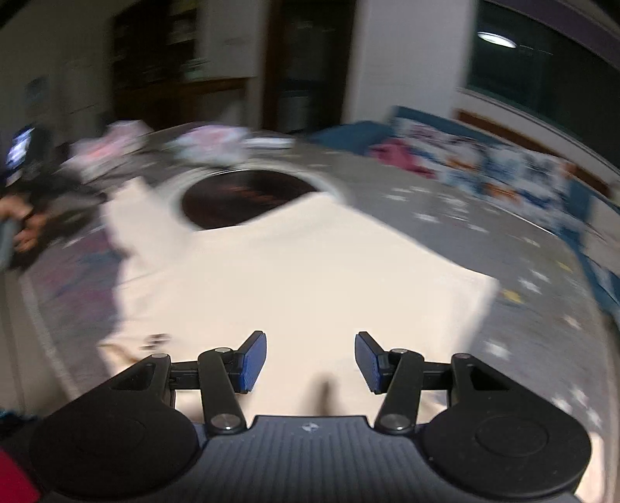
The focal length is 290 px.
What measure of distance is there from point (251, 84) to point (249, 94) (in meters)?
0.100

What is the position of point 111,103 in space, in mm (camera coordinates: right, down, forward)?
(-2949, -2443, 2976)

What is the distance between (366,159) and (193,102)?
75.86 inches

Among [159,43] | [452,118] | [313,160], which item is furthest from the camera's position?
[159,43]

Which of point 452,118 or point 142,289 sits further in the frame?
point 452,118

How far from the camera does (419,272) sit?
307 millimetres

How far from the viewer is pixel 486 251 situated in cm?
37.6

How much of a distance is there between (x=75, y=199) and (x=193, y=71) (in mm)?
2493

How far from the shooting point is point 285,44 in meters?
2.041

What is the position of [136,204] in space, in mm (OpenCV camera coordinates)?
(-261, -96, 370)

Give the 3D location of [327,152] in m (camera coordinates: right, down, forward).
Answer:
(0.040, -0.271, 0.638)

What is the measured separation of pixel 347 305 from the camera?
26.0cm

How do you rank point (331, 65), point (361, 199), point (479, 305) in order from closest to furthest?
point (479, 305) < point (361, 199) < point (331, 65)

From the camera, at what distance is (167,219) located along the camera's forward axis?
0.358m

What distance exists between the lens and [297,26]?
9.091 ft

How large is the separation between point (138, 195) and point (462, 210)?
0.566 meters

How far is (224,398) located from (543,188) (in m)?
1.984

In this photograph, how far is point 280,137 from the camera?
703 millimetres

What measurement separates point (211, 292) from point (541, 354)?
1.147 feet

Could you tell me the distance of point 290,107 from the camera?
9.718ft

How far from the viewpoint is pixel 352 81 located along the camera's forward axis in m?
1.801

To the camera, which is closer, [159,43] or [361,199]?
[361,199]

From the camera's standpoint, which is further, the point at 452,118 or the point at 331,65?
the point at 331,65
